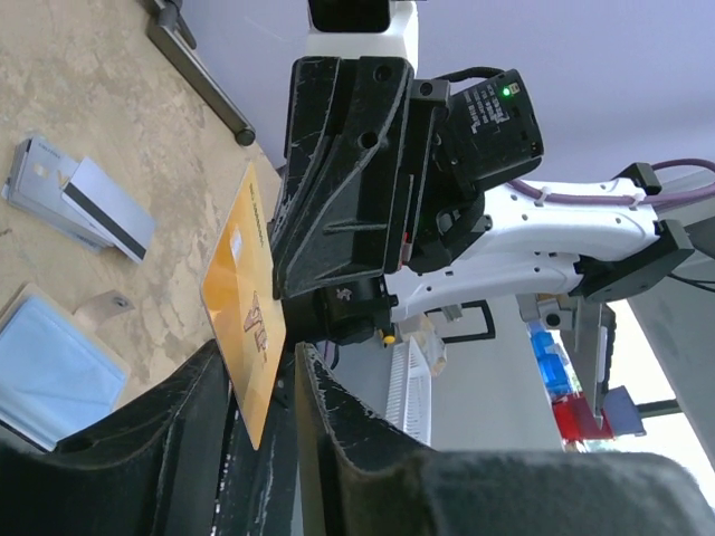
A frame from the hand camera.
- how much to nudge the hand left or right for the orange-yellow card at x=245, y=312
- 0.2 in to the left
